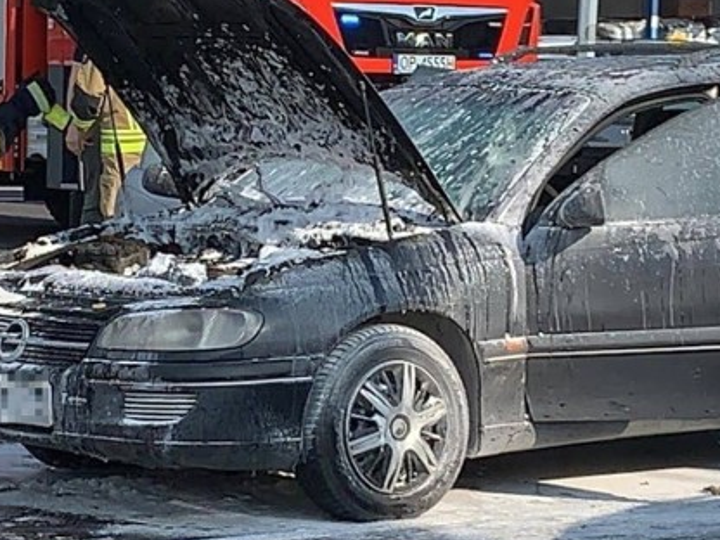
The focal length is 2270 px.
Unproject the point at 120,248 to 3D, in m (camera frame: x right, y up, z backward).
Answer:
(-0.84, 0.08, -7.93)

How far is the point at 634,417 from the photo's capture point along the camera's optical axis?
7.59 meters

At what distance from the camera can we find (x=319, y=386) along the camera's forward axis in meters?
6.99

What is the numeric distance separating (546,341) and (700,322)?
561 millimetres

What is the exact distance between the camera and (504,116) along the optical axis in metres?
7.92

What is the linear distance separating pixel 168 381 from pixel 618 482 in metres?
1.90

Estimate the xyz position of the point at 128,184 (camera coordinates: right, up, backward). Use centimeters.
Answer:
(-98, 36, -962)

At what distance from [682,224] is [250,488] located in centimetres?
173

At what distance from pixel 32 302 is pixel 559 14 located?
37880mm

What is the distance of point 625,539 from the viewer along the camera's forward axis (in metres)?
7.00

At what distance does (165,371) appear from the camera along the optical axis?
22.7ft

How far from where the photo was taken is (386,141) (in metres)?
7.38

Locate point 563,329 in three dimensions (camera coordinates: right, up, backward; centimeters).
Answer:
(67, -20, -749)

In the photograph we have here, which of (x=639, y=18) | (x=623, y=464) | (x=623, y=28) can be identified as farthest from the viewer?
(x=639, y=18)

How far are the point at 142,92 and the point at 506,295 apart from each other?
171 cm

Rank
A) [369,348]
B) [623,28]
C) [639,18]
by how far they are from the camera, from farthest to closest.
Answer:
[639,18] → [623,28] → [369,348]

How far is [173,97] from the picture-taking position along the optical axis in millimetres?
8236

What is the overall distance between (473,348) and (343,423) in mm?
608

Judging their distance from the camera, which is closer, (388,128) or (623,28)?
(388,128)

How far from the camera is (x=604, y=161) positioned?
7.63 m

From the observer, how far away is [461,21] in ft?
49.1

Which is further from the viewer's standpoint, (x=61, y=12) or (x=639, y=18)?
(x=639, y=18)

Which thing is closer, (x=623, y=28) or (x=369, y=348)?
(x=369, y=348)
